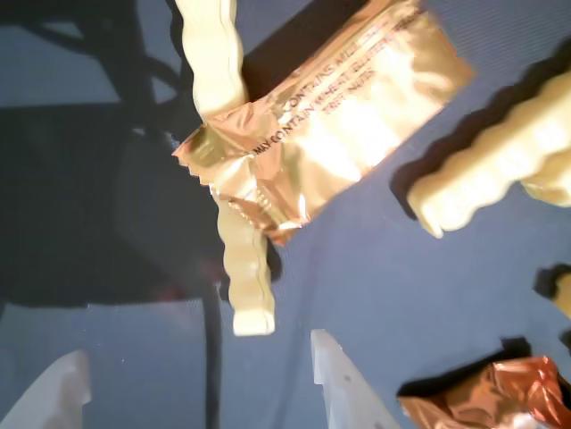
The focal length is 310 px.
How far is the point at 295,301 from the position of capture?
0.445ft

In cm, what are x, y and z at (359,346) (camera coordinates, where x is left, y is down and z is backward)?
(-4.6, 5.2, -14.4)

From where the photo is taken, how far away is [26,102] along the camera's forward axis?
0.356 feet

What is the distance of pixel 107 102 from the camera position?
10.9 cm

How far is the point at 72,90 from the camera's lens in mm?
108

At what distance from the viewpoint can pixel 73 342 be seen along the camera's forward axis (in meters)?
0.14

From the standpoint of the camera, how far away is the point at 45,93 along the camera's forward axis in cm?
10.8

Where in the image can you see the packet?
(330, 124)

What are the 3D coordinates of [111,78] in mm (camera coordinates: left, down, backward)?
(51, -54, -107)

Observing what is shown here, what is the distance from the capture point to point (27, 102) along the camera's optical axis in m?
0.11

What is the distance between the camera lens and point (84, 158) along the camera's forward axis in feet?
0.38
